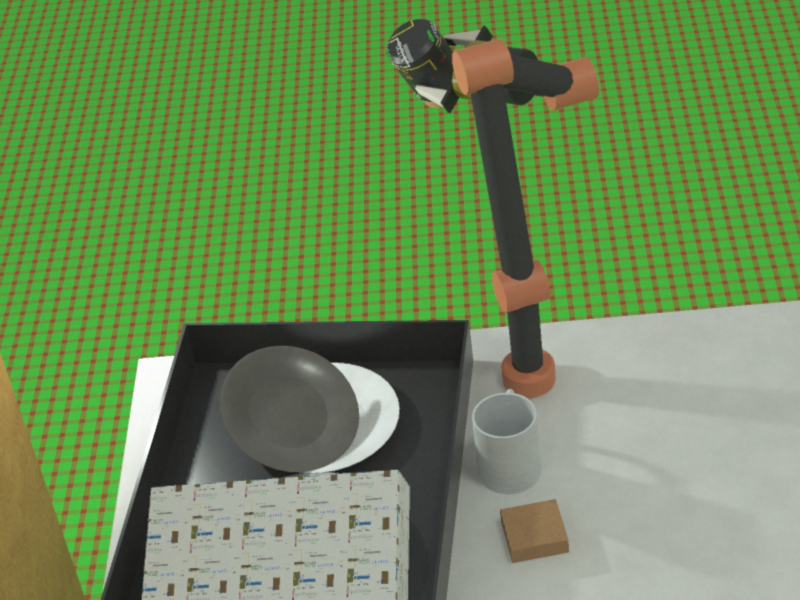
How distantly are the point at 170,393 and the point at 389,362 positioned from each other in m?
0.308

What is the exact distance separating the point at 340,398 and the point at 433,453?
149 mm

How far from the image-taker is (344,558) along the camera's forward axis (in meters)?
2.009

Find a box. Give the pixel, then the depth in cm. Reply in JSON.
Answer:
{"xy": [534, 531], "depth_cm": 216.6}

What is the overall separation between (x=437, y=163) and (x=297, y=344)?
5.386ft

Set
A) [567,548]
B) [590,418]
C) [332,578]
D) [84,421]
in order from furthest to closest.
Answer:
[84,421] → [590,418] → [567,548] → [332,578]

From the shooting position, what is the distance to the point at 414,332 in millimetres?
2423

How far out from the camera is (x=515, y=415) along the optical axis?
226.6 centimetres

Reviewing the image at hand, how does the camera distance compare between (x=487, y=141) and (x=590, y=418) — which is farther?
(x=590, y=418)

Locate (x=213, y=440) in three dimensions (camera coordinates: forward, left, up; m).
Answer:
(2.382, 0.251, -0.189)

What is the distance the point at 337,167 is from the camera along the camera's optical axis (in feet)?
13.369

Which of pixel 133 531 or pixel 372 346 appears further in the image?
pixel 372 346

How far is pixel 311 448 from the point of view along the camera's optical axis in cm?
231.5

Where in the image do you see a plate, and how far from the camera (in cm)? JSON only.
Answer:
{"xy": [289, 408], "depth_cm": 234.1}

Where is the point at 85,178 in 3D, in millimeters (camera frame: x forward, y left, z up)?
(4154, 739, 286)

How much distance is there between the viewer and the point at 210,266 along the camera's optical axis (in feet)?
12.621

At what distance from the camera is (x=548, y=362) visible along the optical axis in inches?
93.65

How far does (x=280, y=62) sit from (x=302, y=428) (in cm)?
225.7

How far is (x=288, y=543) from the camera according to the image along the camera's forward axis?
2034 mm
